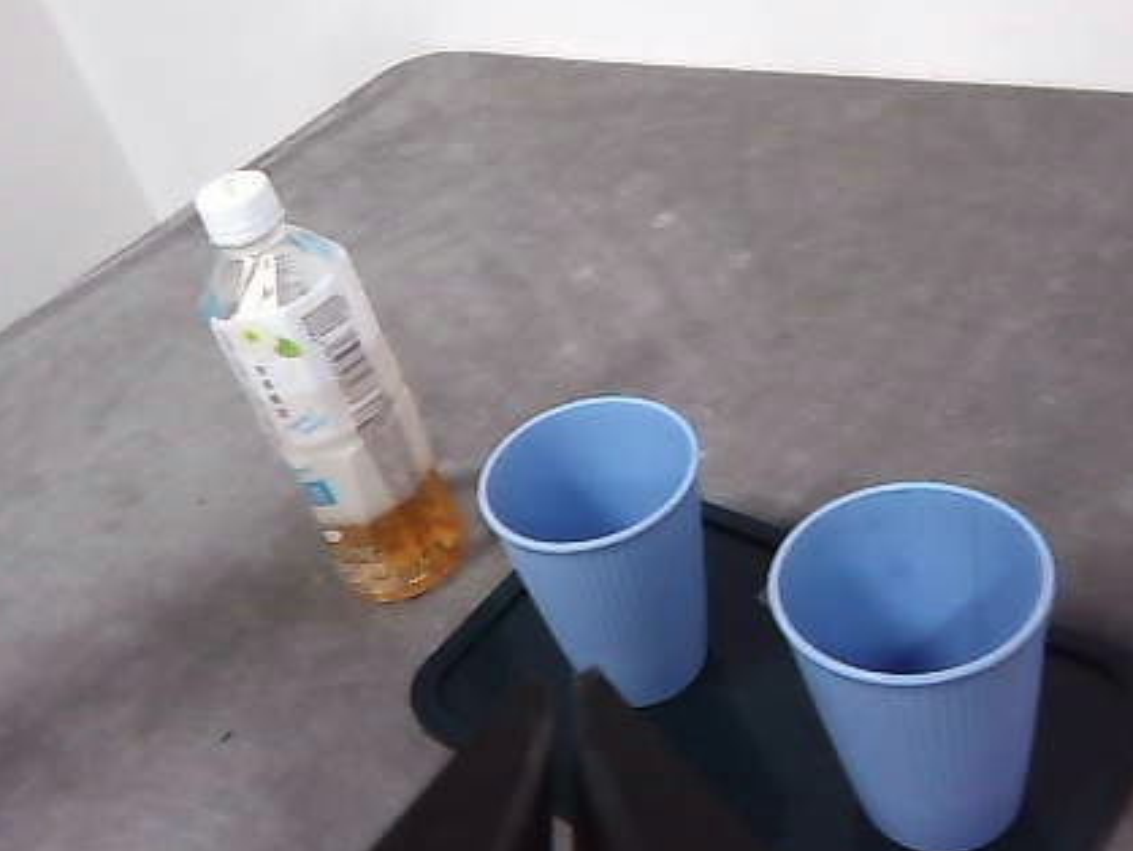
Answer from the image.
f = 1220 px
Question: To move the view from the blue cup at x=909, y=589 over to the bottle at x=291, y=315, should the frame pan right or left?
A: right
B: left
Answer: B

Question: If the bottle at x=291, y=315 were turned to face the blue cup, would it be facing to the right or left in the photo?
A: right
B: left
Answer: A

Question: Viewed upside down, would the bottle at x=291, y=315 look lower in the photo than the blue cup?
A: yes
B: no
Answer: A

